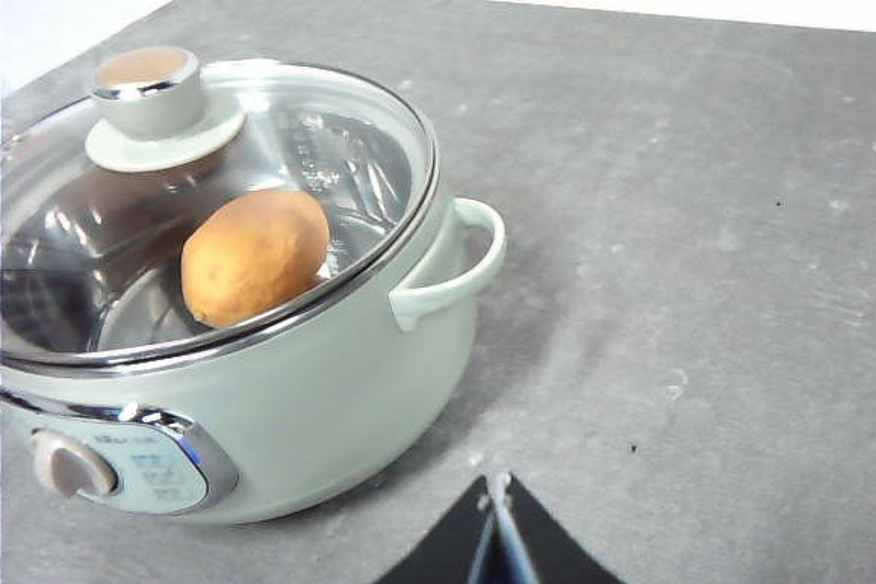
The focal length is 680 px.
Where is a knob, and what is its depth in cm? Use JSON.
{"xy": [68, 468], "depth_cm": 28.6}
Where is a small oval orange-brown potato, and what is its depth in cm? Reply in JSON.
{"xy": [257, 253], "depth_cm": 36.0}
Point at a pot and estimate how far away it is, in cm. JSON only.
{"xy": [153, 412], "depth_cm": 26.9}
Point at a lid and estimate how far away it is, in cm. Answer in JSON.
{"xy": [176, 127], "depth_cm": 29.3}
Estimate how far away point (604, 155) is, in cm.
55.2
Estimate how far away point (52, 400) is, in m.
0.27
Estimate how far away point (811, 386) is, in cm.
38.1
